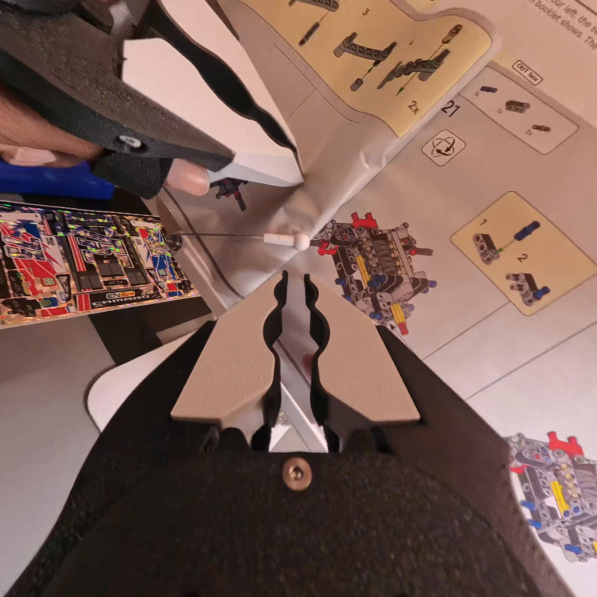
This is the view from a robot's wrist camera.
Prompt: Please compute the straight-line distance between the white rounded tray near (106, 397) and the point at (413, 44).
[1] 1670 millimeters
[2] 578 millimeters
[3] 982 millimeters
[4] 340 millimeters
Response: 4

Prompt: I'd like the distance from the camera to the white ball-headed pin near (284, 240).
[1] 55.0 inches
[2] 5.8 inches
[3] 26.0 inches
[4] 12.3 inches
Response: 2

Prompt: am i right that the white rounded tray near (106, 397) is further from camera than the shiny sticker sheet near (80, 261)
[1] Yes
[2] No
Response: 2

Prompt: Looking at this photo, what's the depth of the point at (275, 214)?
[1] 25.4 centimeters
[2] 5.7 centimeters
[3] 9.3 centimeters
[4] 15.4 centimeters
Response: 4

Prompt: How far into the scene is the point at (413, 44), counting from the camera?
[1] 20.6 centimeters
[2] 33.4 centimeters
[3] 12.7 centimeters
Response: 3

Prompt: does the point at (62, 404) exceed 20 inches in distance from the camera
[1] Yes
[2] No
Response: 2

